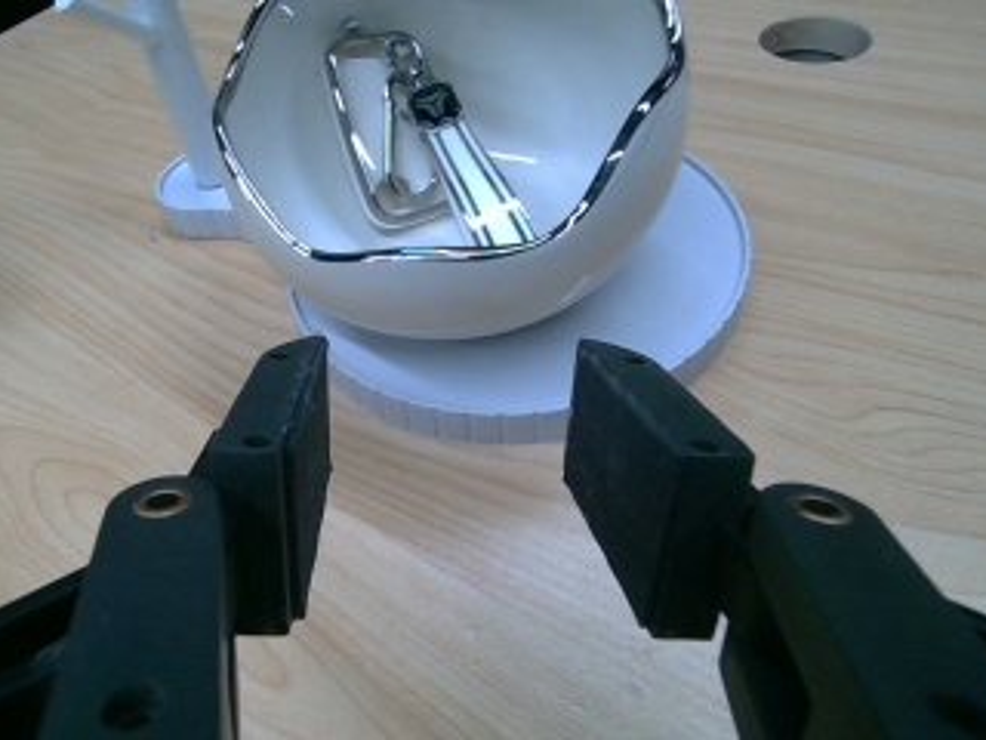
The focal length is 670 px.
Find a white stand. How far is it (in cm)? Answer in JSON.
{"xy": [155, 35], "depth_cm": 25.3}
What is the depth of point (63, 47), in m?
0.484
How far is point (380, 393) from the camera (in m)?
0.213
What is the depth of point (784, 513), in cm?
6.8
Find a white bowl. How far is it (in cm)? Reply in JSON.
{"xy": [568, 69], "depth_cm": 22.9}
